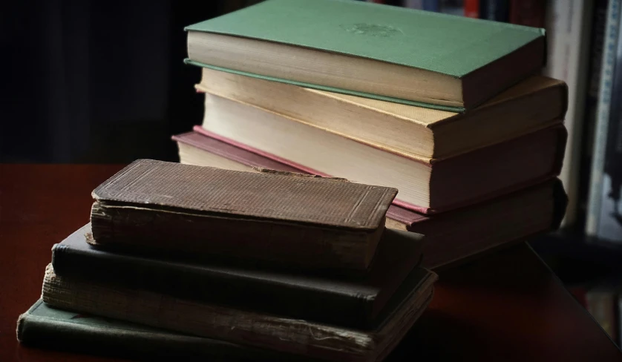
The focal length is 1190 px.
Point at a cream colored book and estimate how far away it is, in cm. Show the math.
Location: (404, 119)
Edge pixels: (196, 86), (558, 122)
Size in the image = sqrt((558 - 196)**2 + (122 - 86)**2) = 364 px
Actual size ~ 23.6 cm
Distance = focal length * actual size / size in the image = 1190 * 23.6 / 364 = 77.2 cm
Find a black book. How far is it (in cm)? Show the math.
Location: (251, 280)
Edge pixels: (55, 268), (396, 286)
Size in the image = sqrt((396 - 55)**2 + (286 - 268)**2) = 341 px
Actual size ~ 17.9 cm
Distance = focal length * actual size / size in the image = 1190 * 17.9 / 341 = 62.5 cm
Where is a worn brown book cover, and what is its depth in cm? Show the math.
Location: (242, 215)
Edge pixels: (93, 204), (382, 224)
Size in the image = sqrt((382 - 93)**2 + (224 - 204)**2) = 290 px
Actual size ~ 15.3 cm
Distance = focal length * actual size / size in the image = 1190 * 15.3 / 290 = 62.8 cm
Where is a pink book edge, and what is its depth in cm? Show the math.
Location: (395, 202)
Edge pixels: (193, 128), (555, 176)
Size in the image = sqrt((555 - 193)**2 + (176 - 128)**2) = 365 px
Actual size ~ 22.8 cm
Distance = focal length * actual size / size in the image = 1190 * 22.8 / 365 = 74.3 cm
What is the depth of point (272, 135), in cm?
84.2
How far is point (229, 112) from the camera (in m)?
0.873
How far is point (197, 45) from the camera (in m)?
0.856
